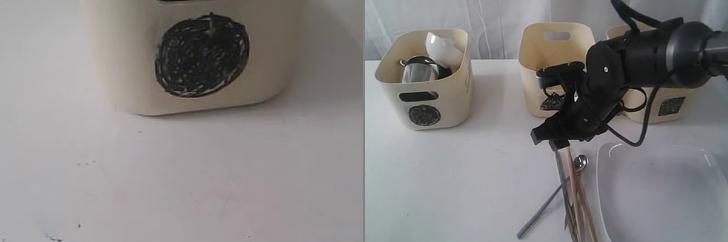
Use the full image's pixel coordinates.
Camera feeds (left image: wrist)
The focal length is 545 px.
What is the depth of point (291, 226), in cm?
32.7
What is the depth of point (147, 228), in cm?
32.6
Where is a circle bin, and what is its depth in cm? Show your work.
Pixel: (281, 31)
Opposite edges: (90, 35), (298, 35)
Size in pixels = 298 - 90 = 208 px
Physical size ≈ 14.5 cm
Distance = focal length × physical size / size in pixels = 545 × 14.5 / 208 = 38.0 cm
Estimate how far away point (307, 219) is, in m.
0.332
